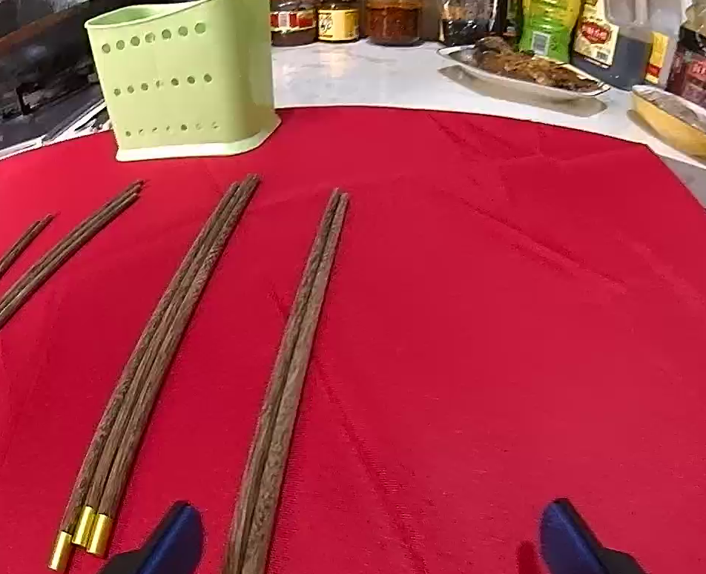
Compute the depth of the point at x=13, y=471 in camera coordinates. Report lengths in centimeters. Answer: 14.8 centimeters or so.
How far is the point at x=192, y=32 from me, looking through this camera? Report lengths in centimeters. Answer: 28.3 centimeters.
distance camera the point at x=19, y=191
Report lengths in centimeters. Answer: Looks like 35.4 centimeters.
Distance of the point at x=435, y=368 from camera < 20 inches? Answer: yes
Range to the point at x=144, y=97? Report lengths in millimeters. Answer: Approximately 324 millimeters.
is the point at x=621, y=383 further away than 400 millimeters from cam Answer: no
